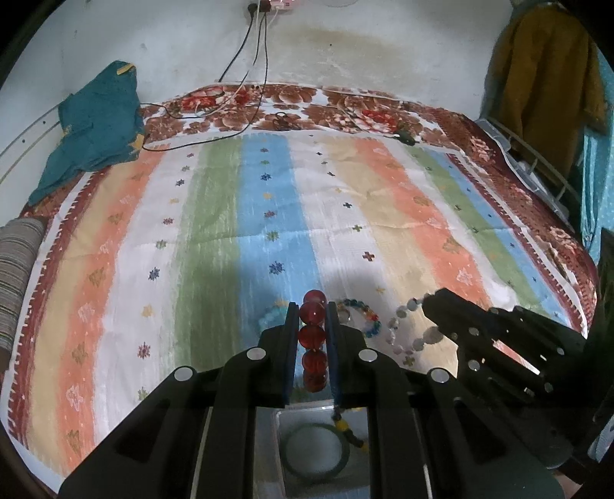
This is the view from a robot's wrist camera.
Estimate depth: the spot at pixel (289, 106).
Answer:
0.725 metres
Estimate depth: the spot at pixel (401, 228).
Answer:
0.419 metres
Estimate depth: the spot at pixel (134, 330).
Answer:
0.236 metres
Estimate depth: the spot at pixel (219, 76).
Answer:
0.679 metres
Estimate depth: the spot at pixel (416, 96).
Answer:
0.855 metres
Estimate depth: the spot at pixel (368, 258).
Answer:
0.364 metres
